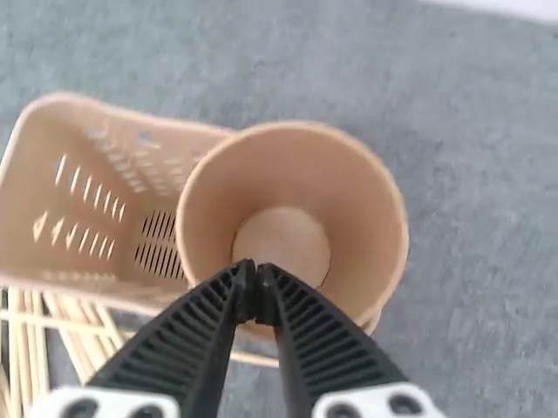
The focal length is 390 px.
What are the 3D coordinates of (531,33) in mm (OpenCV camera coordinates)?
(245, -177, 395)

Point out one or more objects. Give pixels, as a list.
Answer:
- paper cups (288,236)

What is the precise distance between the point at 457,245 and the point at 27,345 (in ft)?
1.091

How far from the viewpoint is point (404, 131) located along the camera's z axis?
1.146 feet

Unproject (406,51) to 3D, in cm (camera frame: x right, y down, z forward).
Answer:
(11.1, -14.7, 36.8)

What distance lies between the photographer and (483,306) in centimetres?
32.3

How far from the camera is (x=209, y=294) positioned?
0.113m

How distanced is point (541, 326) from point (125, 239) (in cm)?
33.7

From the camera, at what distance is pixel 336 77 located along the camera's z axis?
35.1 cm

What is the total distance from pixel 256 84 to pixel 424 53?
0.163 metres

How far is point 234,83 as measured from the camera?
0.336m

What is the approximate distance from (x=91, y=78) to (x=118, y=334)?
202 mm

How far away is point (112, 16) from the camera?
0.334 m

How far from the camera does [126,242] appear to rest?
28.0cm

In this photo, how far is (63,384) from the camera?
0.270 meters

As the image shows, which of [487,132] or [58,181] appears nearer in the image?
[58,181]

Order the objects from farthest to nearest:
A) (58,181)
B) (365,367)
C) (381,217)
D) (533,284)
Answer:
(533,284)
(58,181)
(381,217)
(365,367)

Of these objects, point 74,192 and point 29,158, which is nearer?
point 29,158
